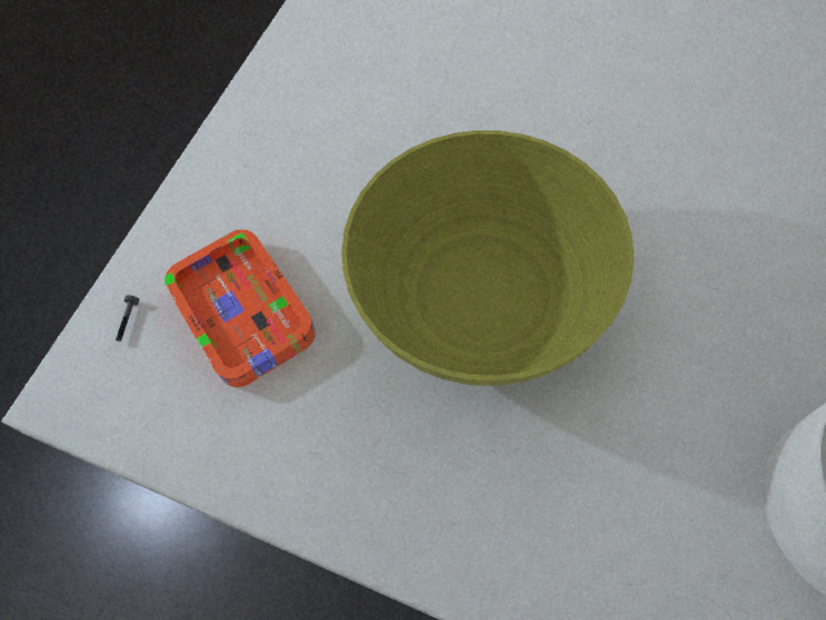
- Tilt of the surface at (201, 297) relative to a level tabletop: 0°
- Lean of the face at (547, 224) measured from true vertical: 42°
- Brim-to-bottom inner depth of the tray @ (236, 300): 10 mm
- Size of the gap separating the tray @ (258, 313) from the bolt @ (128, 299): 22 mm
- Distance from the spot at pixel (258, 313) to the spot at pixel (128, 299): 91 mm
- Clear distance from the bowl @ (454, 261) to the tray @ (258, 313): 42 mm
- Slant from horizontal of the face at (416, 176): 70°
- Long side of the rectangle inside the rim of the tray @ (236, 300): 85 mm
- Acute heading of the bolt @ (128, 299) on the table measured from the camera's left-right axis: 83°
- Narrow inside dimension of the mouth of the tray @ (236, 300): 55 mm
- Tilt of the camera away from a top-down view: 27°
